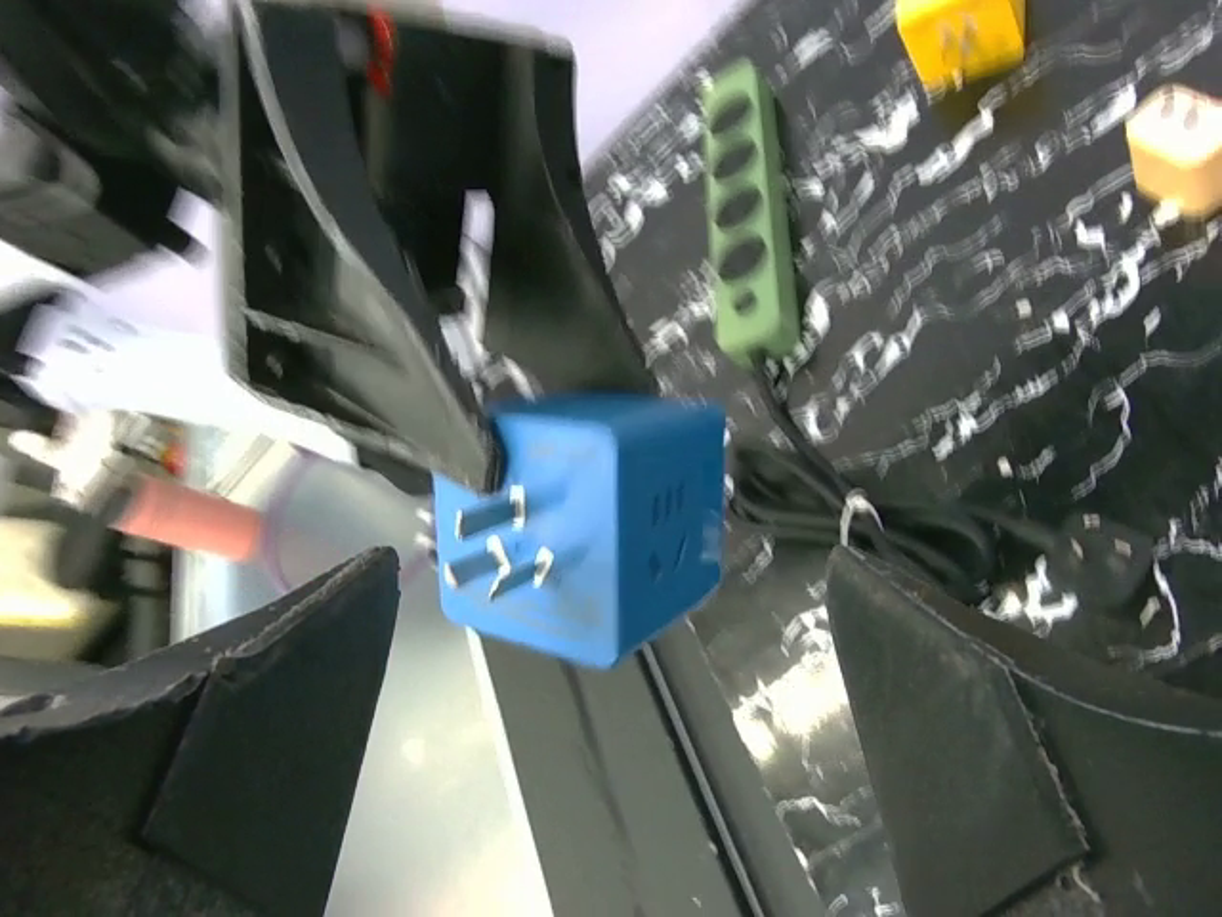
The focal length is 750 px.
the green power strip width estimate: 52 millimetres
further back: the blue cube plug adapter or the green power strip: The green power strip
